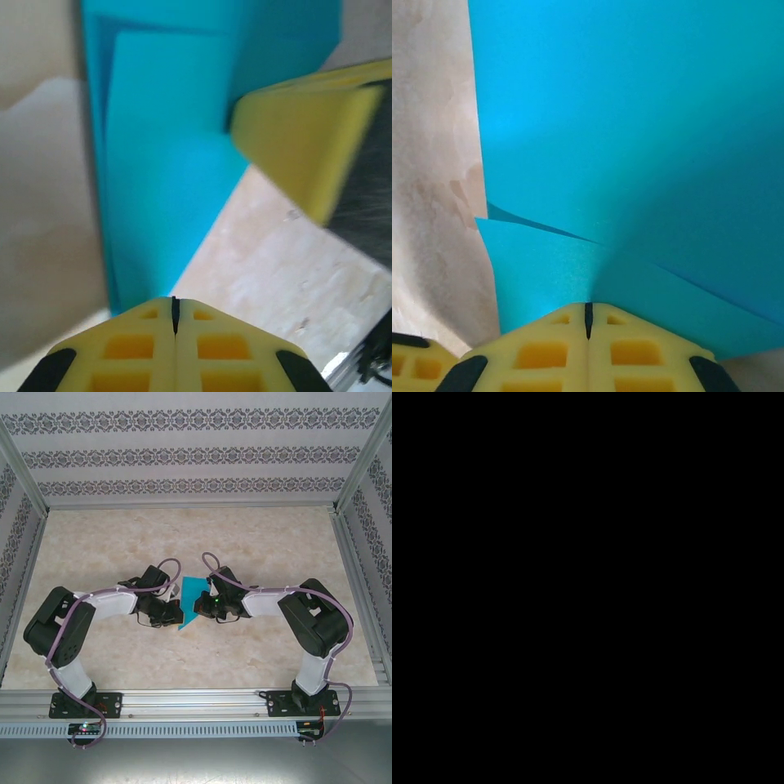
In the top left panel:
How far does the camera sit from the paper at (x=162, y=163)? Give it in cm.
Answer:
about 9.2 centimetres
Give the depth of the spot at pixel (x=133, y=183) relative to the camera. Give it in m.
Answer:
about 0.087 metres
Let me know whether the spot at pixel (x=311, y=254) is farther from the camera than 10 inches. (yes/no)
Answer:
no
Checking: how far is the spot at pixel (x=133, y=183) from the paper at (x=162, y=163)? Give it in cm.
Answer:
about 1.1 centimetres
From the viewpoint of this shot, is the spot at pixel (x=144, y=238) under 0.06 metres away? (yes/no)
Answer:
no
